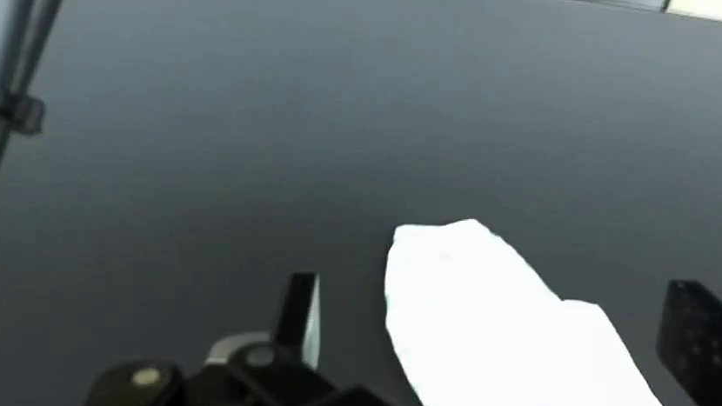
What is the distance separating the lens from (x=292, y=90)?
437 mm

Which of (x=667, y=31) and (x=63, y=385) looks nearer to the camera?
(x=667, y=31)

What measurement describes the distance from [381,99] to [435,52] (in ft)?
0.156

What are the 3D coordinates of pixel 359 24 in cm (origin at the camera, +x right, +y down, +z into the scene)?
(-0.1, -11.8, 42.8)

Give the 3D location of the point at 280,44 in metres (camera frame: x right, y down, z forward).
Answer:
(-0.053, -0.105, 0.430)

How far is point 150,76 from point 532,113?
0.261 meters

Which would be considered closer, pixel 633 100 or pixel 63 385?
pixel 633 100

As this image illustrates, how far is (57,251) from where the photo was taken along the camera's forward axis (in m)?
0.462

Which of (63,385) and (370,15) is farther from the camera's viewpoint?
(63,385)

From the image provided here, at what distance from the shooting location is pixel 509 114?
1.441 ft

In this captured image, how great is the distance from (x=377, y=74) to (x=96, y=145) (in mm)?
199

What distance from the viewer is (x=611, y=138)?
1.450 ft

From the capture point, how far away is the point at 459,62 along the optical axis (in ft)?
1.418

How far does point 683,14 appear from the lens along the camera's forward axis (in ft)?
1.395

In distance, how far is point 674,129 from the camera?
0.440 metres

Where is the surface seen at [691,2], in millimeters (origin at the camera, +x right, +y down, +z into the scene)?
(579, -352, 1121)

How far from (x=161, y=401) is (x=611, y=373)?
42.7 cm

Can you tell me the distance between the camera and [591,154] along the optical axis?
44.4 cm

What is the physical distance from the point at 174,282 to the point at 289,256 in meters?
0.087

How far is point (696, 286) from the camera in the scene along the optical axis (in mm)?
148

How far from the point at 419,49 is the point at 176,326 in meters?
0.266
